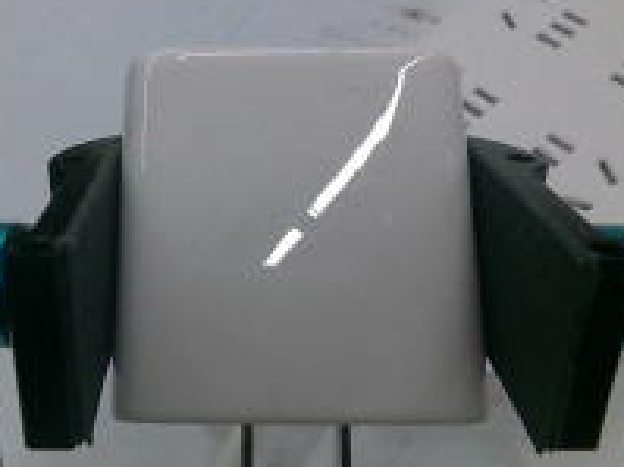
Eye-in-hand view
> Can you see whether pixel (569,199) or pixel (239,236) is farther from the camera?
pixel (569,199)
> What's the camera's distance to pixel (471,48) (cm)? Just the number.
21.6
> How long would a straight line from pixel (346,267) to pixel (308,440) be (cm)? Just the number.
12.4
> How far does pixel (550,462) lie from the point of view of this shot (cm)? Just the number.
18.7
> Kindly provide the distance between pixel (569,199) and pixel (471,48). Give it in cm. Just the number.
5.8
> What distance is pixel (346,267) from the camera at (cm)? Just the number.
8.0
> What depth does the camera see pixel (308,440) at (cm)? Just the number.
19.3
